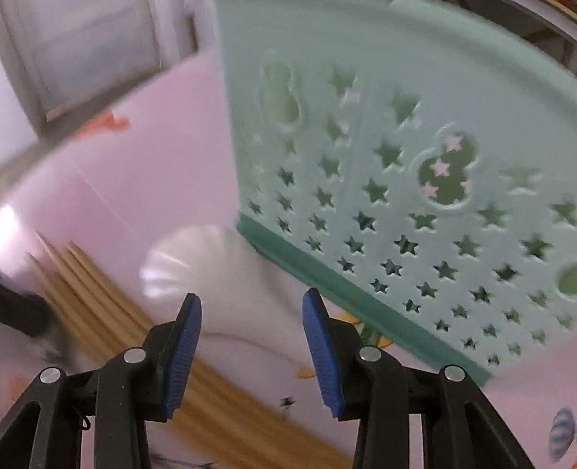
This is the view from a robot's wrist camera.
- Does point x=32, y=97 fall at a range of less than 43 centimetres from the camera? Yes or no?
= No
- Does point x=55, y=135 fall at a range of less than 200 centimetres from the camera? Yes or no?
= Yes
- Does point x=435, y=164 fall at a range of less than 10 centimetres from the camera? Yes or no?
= Yes
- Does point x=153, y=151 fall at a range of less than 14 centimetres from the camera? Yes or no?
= No
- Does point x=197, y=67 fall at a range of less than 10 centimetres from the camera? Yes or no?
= No
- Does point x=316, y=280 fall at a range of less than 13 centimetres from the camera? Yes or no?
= No
